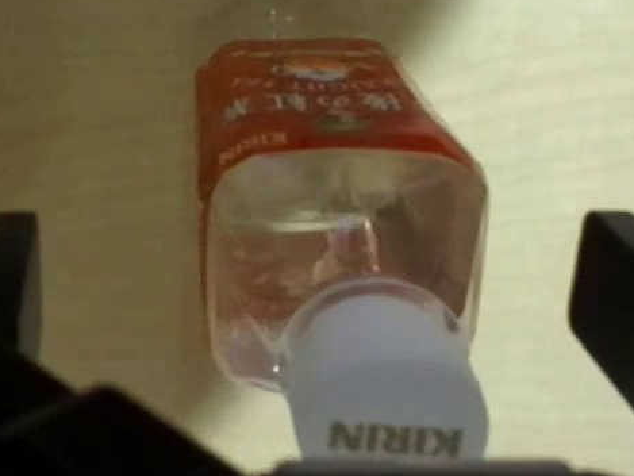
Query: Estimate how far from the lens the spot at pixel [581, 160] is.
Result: About 39.0cm.
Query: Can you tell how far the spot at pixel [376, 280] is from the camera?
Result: About 20.0cm.
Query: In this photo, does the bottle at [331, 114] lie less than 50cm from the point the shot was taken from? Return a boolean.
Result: True
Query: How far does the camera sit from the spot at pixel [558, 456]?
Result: About 45.1cm.
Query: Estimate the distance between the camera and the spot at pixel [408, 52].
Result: About 36.5cm.
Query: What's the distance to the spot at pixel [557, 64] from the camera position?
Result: About 37.3cm.
